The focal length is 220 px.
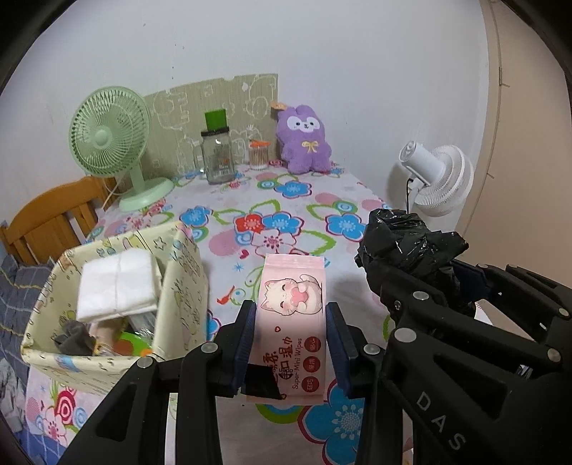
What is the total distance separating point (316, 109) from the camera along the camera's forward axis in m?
0.583

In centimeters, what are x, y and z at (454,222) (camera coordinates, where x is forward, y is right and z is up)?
(104.4, 100.4, 16.7)

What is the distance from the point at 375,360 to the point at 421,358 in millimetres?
27

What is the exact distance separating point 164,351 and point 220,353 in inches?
2.42

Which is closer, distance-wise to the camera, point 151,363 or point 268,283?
point 151,363

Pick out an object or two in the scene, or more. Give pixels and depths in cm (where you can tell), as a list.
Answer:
- green fan [110,142]
- white folded cloth [118,286]: 14.8 cm
- white fan [438,178]: 59.9 cm
- flowered table [286,200]: 44.1 cm

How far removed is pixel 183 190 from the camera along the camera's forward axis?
0.513 m

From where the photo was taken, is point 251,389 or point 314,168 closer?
point 251,389

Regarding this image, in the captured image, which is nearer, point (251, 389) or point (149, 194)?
point (251, 389)

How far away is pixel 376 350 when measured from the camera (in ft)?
0.240

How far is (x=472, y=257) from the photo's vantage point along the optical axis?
3.114 ft

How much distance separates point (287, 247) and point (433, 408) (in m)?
0.296

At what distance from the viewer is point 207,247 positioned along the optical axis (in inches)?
13.07

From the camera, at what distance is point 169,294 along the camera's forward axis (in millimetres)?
140

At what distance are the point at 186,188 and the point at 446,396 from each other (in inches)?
24.12

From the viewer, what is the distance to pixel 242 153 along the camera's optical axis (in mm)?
624

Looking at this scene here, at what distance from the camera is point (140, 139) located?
353 millimetres

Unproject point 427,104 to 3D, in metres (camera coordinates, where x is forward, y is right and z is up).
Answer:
(0.606, 0.558, 0.586)
